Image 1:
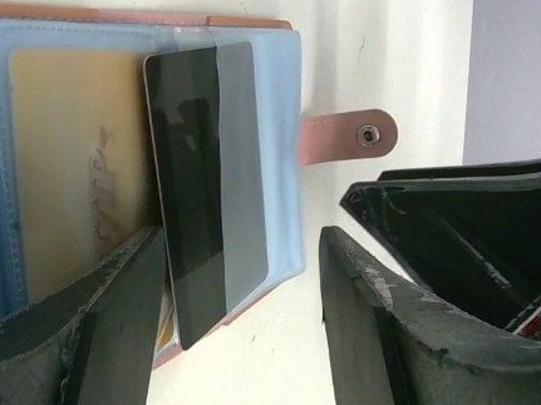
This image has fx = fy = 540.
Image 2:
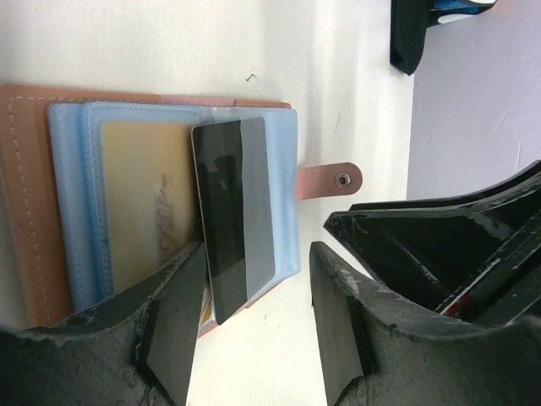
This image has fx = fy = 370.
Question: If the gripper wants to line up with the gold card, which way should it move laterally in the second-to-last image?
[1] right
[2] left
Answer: [2]

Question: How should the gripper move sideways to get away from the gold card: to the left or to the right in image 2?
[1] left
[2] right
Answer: [2]

